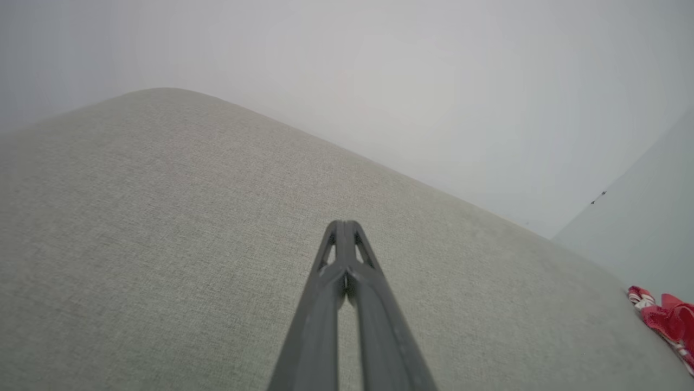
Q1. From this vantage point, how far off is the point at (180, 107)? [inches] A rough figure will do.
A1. About 15 inches from the camera.

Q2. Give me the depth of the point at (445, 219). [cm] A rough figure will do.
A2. 40 centimeters, roughly.

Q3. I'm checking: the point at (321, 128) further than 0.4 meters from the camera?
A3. yes

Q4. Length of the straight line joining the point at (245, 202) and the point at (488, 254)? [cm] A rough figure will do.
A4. Straight line: 32 centimeters.

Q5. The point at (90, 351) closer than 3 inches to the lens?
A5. no

